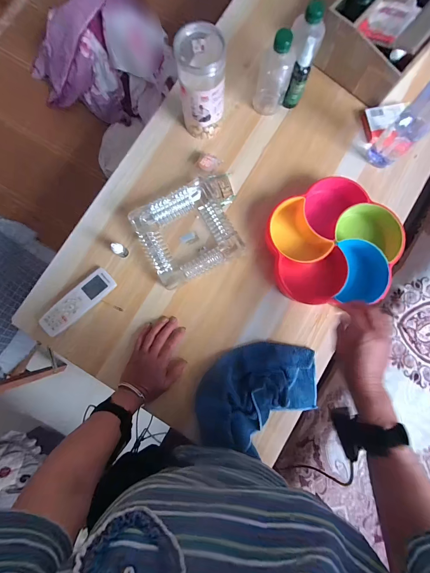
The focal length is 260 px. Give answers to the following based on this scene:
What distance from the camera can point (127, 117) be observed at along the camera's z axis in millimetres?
910

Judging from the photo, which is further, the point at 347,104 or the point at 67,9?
the point at 67,9

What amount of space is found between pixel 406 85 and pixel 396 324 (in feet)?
2.20

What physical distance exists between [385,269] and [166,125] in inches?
21.86

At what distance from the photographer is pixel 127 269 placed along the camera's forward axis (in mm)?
547

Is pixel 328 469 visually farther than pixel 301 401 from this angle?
Yes

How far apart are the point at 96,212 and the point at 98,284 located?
152 millimetres

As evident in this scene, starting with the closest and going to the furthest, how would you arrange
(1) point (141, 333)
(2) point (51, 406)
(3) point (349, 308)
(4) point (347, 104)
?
(3) point (349, 308) → (1) point (141, 333) → (4) point (347, 104) → (2) point (51, 406)

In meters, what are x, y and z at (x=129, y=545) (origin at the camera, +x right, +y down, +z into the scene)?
(-0.063, 0.191, 0.193)

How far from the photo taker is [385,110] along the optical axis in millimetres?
579

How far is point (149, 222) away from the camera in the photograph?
54.2 centimetres

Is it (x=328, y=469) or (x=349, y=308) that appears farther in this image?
(x=328, y=469)

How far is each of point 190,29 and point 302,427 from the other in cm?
106.7

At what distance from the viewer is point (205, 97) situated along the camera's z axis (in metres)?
0.47

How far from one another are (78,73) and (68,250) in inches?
30.42

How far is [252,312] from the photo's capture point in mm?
542

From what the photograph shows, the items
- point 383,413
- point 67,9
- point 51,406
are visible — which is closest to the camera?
point 383,413

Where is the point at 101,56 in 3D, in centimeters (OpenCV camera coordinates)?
(-38.3, -78.0, 88.4)

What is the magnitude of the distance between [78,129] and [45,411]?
118.1 centimetres

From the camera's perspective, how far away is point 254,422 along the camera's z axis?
0.50m

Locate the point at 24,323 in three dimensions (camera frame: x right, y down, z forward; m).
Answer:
(-0.376, 0.074, 0.517)

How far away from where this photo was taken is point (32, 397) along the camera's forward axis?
113.8cm

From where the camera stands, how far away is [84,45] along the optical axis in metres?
0.86
